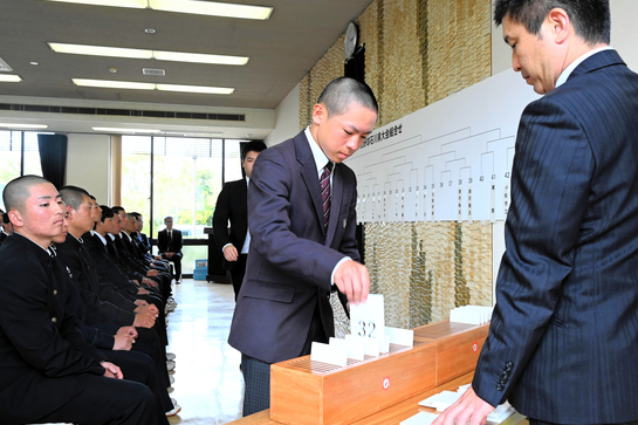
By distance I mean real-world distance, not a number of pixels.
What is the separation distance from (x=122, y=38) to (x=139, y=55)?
2.28ft

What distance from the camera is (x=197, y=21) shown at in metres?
5.87

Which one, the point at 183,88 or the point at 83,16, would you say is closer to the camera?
the point at 83,16

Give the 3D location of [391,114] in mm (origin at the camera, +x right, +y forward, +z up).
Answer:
(673, 4875, 912)

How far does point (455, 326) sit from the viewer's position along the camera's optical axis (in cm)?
194

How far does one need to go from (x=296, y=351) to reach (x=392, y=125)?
350 cm

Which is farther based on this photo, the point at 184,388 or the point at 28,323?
the point at 184,388

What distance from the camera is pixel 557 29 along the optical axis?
3.30 feet

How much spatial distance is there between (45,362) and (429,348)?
1537 mm

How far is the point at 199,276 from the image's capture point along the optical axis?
12.3 m

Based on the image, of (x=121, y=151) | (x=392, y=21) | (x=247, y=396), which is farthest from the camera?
(x=121, y=151)

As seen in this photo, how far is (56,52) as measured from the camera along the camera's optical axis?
690 centimetres

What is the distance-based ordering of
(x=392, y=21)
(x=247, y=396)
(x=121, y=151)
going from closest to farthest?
(x=247, y=396) → (x=392, y=21) → (x=121, y=151)

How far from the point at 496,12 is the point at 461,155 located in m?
2.55

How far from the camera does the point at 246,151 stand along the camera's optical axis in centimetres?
411

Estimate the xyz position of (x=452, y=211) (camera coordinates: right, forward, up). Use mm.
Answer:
(935, 3688, 8)

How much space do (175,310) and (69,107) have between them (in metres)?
4.48

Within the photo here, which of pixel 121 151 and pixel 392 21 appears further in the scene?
pixel 121 151

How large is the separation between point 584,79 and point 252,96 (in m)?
8.92

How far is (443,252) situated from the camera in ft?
12.5

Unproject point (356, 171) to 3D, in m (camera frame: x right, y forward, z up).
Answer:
(0.41, 5.73, 0.45)

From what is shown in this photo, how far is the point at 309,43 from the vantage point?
661 cm

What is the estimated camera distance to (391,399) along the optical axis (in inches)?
54.4
